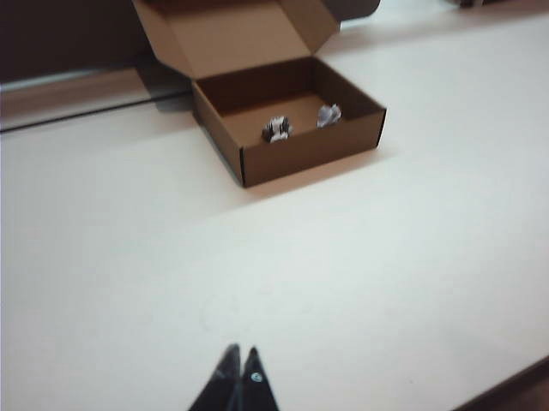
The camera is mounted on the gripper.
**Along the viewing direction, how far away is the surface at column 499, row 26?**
86.1 cm.

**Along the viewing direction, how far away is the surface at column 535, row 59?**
74.0 cm.

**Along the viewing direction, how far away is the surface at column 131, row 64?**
71.6 cm.

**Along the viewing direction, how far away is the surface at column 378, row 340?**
34.2 cm.

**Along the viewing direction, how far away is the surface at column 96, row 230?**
43.3 cm.

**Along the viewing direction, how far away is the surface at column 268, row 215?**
45.1 cm.

